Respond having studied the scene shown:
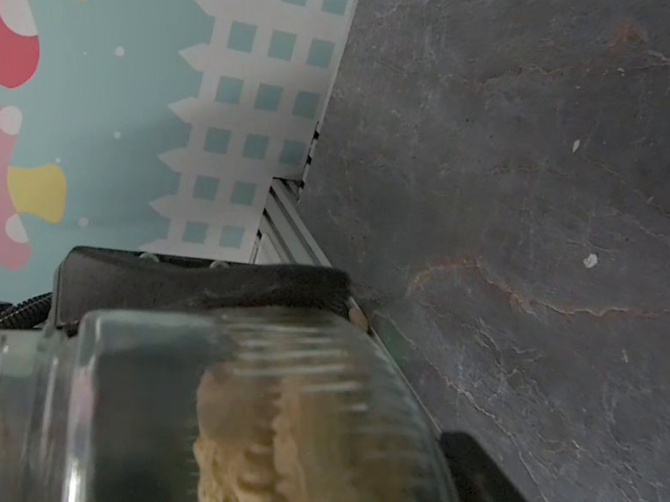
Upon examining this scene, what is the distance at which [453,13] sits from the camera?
18.12 inches

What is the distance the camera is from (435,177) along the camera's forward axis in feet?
1.54

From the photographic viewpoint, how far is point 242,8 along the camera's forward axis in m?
0.62

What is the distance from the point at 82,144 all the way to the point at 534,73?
18.49 inches

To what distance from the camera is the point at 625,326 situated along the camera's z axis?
0.33 metres

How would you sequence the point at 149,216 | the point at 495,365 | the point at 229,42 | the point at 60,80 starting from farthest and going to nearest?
1. the point at 149,216
2. the point at 229,42
3. the point at 60,80
4. the point at 495,365

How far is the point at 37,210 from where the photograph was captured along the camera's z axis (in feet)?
2.09

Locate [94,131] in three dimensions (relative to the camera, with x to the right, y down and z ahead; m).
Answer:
(-0.275, -0.126, 0.619)

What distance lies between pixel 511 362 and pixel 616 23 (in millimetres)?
189

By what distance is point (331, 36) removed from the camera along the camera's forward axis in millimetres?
682

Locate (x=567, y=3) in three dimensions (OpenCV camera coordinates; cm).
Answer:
(13.3, -13.8, 37.1)

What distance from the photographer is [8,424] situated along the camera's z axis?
0.07 m

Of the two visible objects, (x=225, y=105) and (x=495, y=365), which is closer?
(x=495, y=365)

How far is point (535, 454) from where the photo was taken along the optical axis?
1.238 feet

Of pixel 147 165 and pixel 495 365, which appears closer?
pixel 495 365

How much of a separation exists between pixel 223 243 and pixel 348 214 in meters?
0.24

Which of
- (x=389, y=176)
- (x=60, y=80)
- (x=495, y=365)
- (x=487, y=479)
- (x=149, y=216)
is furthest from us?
(x=149, y=216)

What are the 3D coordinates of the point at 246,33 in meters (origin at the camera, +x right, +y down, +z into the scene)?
(-0.100, -0.231, 0.638)

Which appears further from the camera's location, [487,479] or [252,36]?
[252,36]

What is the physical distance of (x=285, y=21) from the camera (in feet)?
2.13

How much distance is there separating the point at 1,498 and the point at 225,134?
64.6 cm

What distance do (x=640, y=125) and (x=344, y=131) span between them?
30.7cm

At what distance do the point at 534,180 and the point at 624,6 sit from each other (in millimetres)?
99
